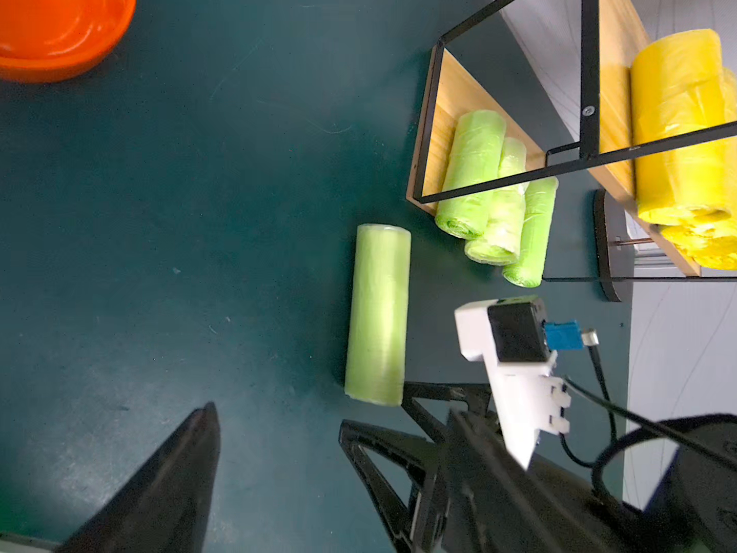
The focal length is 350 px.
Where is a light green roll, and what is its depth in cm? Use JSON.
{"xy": [381, 275], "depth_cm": 29.0}
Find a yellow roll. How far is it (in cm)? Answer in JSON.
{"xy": [685, 179], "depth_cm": 23.2}
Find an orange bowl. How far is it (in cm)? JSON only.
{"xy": [22, 8], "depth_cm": 19.2}
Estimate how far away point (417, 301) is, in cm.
36.6
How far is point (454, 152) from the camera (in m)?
0.384
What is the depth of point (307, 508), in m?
0.271
